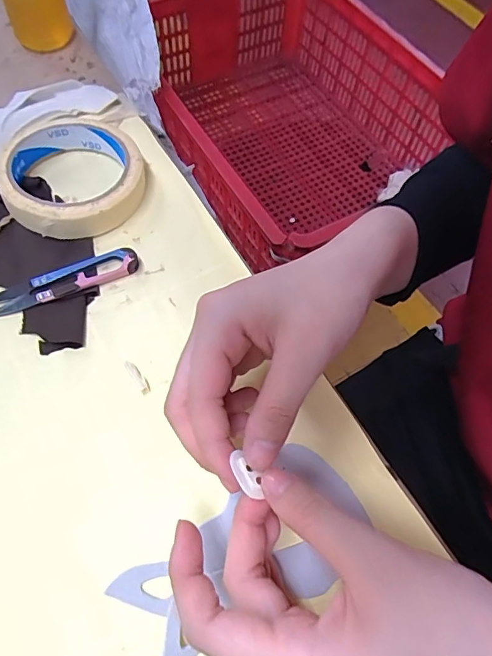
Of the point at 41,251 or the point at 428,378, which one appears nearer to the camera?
the point at 41,251

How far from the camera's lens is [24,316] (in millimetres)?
298

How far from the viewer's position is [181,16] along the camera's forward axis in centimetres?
90.5

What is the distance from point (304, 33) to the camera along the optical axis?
1022mm

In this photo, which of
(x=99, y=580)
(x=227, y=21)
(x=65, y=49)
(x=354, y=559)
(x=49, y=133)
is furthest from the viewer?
(x=227, y=21)

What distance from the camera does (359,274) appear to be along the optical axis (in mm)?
227

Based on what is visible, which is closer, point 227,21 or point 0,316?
point 0,316

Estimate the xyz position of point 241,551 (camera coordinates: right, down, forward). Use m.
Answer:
(-0.002, 0.095, 0.198)

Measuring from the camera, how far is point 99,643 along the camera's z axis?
0.716 feet

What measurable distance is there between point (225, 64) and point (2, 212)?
84.8 cm

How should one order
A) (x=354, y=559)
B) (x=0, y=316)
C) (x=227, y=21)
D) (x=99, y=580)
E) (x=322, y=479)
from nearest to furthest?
1. (x=354, y=559)
2. (x=99, y=580)
3. (x=322, y=479)
4. (x=0, y=316)
5. (x=227, y=21)

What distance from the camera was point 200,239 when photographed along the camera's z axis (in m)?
0.341

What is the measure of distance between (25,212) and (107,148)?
8.8 cm

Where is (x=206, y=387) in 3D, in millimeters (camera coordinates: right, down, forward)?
(-17, 26, 206)

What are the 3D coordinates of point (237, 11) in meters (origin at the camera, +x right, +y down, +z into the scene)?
(-0.019, -0.624, 0.964)

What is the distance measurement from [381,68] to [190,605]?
0.941 meters

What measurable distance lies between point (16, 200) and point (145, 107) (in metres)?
0.431

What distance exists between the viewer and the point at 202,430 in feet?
0.669

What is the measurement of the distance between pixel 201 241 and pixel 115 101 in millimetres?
156

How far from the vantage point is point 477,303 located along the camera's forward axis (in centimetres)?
30.2

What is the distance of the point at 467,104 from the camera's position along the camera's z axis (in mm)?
332

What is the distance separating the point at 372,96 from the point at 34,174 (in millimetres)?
760
